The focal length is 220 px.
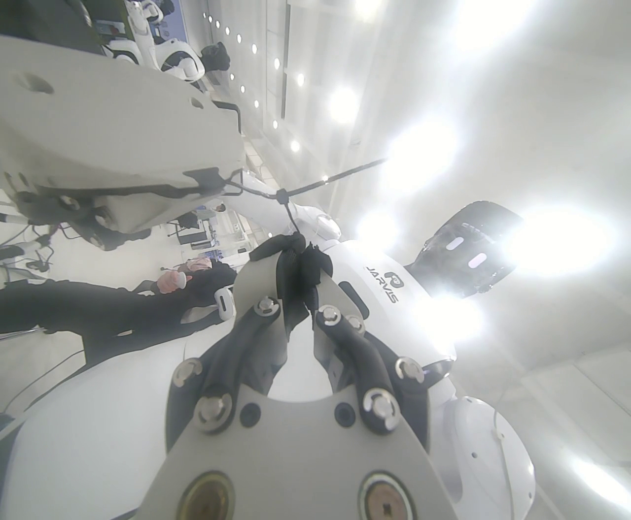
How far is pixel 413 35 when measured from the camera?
321.3 centimetres

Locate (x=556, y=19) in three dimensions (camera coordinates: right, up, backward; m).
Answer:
(2.696, 2.537, -2.334)

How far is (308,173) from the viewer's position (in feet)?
18.407

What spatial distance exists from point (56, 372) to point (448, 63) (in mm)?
4961

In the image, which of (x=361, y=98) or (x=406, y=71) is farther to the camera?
(x=361, y=98)

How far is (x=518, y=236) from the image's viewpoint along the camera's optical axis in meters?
0.417

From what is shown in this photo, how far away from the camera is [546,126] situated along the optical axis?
2.580 metres

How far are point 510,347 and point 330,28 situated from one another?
20.512ft

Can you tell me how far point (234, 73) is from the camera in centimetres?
631.6

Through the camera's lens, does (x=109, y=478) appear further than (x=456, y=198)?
No

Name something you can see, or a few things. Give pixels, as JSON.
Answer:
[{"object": "zip tie", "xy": [282, 196]}]

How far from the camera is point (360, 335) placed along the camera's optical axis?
8.2 centimetres

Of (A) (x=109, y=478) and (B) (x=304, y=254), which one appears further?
(A) (x=109, y=478)

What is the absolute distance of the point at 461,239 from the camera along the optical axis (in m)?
0.450

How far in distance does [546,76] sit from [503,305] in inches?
113.79

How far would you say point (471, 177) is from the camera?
321.5 centimetres

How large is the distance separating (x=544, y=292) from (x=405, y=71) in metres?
3.768

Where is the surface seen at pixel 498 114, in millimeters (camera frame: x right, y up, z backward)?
(2515, 1851, -2838)
